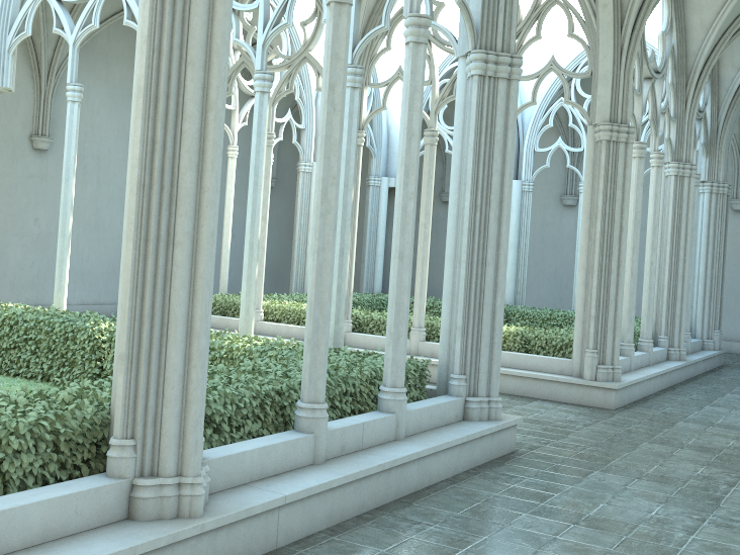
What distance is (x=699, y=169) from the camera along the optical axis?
20.1m

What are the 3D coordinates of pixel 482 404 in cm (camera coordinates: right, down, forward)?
(113, 128, 912)

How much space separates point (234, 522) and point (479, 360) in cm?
422

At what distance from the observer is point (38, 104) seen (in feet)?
63.6

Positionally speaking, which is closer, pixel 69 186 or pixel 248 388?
pixel 248 388

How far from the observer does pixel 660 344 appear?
17.1 meters

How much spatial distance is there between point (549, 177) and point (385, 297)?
701 centimetres

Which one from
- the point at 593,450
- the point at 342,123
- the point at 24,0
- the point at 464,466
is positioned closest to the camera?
the point at 342,123

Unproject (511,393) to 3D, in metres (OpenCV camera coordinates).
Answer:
(2.11, 1.74, 13.61)

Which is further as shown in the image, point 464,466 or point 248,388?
point 464,466

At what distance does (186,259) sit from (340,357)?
404 centimetres

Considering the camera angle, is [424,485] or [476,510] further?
[424,485]

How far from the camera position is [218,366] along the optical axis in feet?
23.9

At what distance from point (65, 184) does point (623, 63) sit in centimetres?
817

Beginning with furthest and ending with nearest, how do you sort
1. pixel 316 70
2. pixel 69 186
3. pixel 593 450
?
pixel 316 70
pixel 69 186
pixel 593 450

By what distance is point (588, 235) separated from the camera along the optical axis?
13299mm

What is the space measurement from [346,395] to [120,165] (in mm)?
15242

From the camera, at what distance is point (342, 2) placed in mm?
6668

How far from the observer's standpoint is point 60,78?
1964cm

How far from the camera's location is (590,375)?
513 inches

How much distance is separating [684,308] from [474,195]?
957cm

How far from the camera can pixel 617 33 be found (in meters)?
13.0

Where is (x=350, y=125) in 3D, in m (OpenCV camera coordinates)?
(-0.22, -1.71, 10.06)
